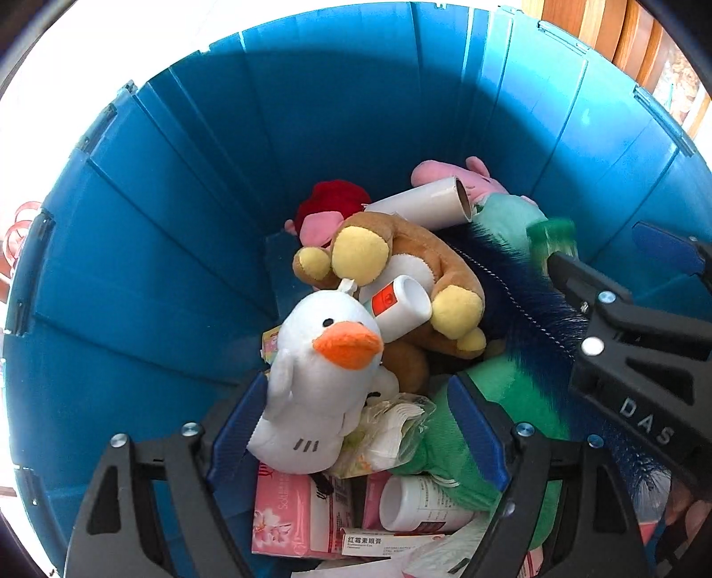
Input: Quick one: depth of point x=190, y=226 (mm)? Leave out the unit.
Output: 202
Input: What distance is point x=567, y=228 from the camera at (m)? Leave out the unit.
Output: 0.148
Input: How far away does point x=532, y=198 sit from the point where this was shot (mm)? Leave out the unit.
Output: 242
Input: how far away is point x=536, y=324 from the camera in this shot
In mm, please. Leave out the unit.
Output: 147
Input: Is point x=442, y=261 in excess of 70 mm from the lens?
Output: yes
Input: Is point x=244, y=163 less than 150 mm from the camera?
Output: no
